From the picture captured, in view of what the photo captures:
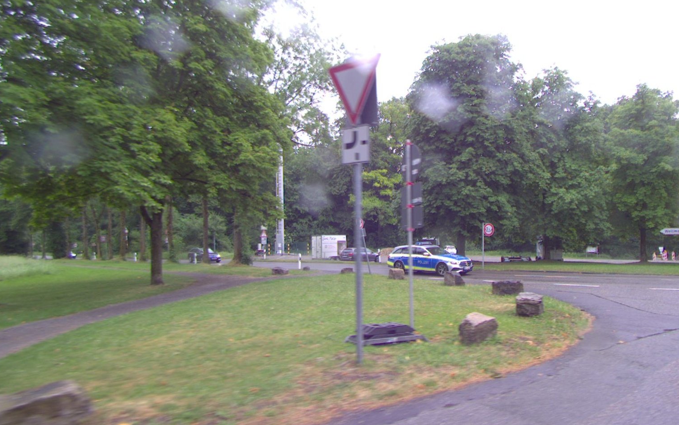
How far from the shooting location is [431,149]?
2988cm

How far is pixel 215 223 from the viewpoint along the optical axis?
2435 inches

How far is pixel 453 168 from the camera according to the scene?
90.1ft

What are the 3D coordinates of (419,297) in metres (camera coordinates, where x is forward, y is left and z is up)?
(11.78, -2.17, -2.19)

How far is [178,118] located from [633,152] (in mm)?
29441

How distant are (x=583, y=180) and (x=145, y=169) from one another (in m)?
26.5

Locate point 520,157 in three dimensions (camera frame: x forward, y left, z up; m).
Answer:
(29.42, -12.36, 3.58)

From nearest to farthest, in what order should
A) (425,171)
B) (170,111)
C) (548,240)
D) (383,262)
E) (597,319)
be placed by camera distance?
(597,319) < (170,111) < (383,262) < (425,171) < (548,240)

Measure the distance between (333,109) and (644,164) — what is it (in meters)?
32.4

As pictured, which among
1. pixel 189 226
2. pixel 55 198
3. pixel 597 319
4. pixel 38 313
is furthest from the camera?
pixel 189 226

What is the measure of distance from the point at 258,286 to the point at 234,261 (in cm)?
1626

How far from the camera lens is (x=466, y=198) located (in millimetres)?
28311

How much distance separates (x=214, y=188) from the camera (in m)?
19.6

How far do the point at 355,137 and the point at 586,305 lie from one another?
8.06 m

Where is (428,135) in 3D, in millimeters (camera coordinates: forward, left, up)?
(32684, -6686, 5518)

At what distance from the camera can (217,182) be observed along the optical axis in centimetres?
1853

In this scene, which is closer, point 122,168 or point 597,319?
point 597,319

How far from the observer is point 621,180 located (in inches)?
1190

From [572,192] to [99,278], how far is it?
28.3 m

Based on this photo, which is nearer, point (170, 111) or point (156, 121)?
point (156, 121)

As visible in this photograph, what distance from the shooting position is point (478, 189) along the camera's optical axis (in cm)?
2721

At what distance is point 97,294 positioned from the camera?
15.6m

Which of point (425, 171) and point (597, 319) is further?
point (425, 171)
